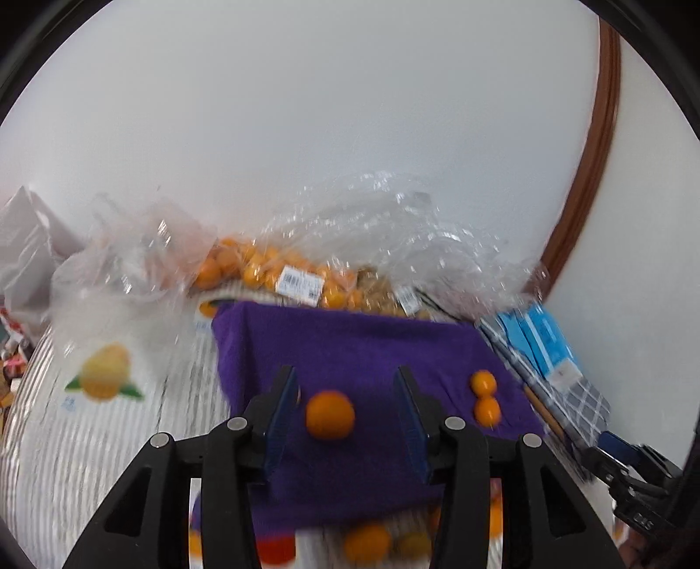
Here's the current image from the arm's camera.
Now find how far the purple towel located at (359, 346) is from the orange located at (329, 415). 12.4cm
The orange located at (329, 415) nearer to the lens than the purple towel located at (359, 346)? yes
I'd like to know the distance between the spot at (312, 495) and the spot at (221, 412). 10.0cm
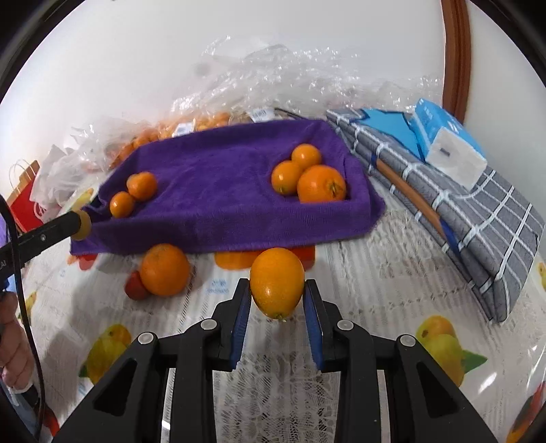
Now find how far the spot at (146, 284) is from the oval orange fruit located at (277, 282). 10.4cm
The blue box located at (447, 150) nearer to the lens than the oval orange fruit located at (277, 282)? no
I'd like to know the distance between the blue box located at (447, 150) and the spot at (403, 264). 16.2cm
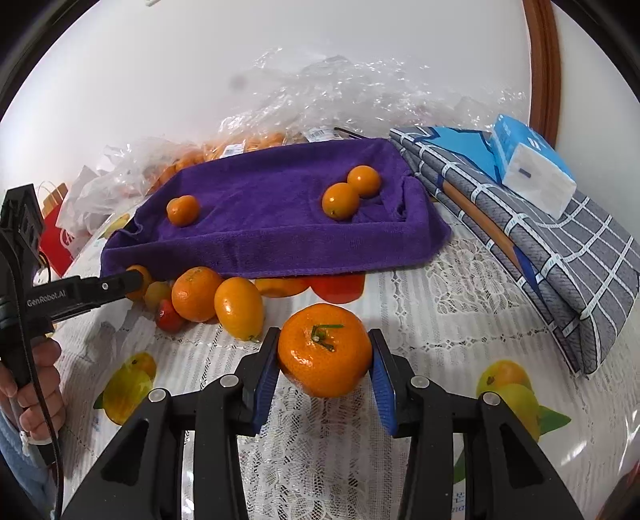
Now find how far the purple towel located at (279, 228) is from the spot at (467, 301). 13.8cm
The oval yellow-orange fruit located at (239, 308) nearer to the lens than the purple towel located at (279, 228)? yes
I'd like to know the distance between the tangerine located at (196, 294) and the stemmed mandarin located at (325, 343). 10.1cm
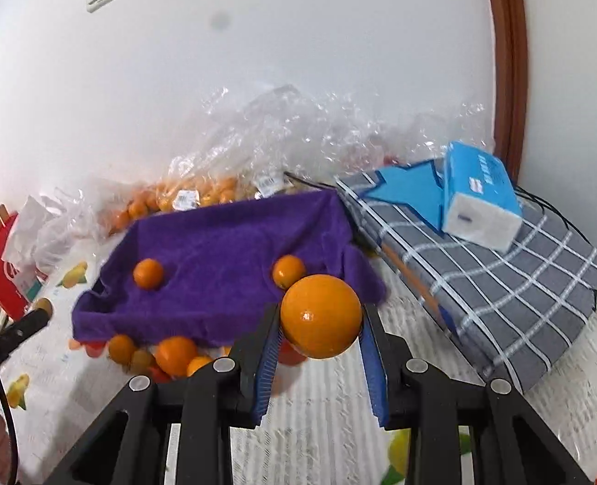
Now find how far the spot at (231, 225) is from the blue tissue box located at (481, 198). 32.8cm
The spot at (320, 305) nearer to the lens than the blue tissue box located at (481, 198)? yes
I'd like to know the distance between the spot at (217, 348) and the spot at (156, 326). 6.5cm
